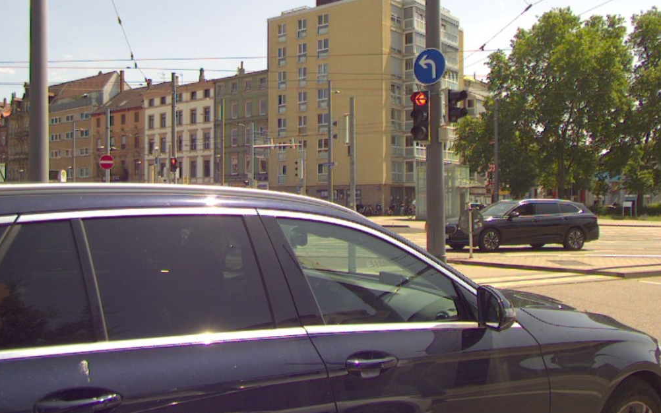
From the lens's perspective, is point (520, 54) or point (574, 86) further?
point (520, 54)

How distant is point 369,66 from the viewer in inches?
2757

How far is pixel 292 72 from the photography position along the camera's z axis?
75685 mm

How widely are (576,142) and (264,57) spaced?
3681 cm

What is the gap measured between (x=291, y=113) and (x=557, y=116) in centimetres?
2812

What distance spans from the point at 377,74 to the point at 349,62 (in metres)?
3.83

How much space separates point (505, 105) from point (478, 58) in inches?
273

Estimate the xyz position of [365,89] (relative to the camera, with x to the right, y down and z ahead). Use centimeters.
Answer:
(355, -1195, 7034)

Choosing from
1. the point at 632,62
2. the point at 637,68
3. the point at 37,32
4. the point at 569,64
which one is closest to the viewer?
the point at 37,32

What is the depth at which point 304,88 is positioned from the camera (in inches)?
2943

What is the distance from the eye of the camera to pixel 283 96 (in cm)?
7647

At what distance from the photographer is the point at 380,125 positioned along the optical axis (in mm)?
69888

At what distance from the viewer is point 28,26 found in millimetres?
8497

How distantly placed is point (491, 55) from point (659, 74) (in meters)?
15.8

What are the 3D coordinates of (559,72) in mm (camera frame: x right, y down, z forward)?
(20969, -12047, 64534)

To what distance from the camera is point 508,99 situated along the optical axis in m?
69.9

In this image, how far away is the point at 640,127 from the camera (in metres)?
72.3

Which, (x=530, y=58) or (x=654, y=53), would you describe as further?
(x=530, y=58)

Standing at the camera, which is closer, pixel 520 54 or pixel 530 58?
pixel 520 54

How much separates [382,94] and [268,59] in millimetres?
15843

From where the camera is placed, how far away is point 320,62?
7415 cm

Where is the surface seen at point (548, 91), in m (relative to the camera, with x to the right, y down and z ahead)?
(20.32, -10.53, 65.45)

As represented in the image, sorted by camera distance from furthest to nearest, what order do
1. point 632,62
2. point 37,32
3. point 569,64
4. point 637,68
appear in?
point 632,62
point 637,68
point 569,64
point 37,32
